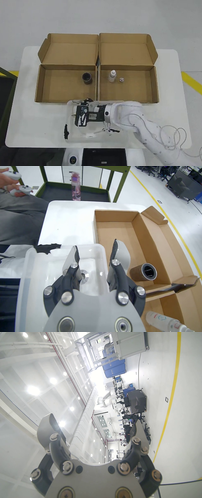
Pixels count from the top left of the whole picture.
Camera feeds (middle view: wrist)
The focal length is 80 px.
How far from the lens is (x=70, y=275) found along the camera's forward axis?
76mm

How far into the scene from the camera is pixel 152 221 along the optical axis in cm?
38.9

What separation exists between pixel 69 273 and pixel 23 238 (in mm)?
521

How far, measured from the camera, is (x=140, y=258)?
0.312 m

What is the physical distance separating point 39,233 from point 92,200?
0.553 metres

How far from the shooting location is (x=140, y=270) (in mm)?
223

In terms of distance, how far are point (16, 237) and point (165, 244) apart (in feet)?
2.564

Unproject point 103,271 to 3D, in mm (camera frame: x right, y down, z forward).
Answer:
(14, 67, 202)

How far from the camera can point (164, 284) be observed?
0.751 feet

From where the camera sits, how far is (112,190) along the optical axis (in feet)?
5.604

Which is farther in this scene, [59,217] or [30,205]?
[30,205]

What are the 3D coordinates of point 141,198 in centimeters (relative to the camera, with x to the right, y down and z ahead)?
(106.3, -116.4, 173.0)

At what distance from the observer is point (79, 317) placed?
0.155 feet

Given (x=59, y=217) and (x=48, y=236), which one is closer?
(x=48, y=236)

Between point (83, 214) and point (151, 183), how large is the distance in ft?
11.229

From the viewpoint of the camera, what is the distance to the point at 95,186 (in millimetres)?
1598

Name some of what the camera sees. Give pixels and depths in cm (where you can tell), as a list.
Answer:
- see-through plastic tub (26,268)
- small round shiny metal disc (83,275)
- short dark metal tube (143,273): 21.6 cm

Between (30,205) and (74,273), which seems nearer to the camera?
(74,273)
